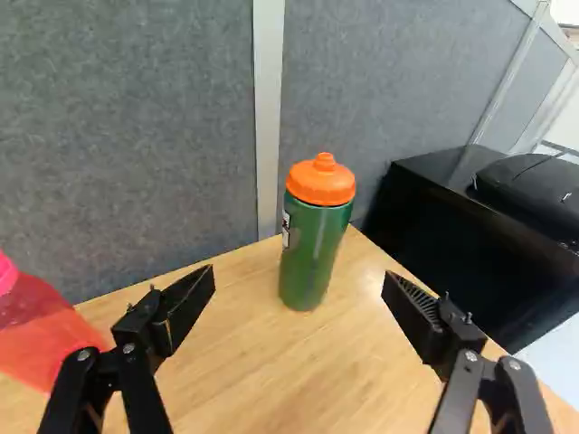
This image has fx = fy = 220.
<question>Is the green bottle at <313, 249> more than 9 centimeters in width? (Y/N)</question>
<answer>N.</answer>
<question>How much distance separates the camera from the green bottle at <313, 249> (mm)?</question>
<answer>About 234 millimeters.</answer>
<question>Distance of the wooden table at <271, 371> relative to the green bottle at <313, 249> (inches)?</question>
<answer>About 6.1 inches.</answer>
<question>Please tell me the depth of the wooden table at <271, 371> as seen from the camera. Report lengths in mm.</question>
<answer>About 253 millimeters.</answer>
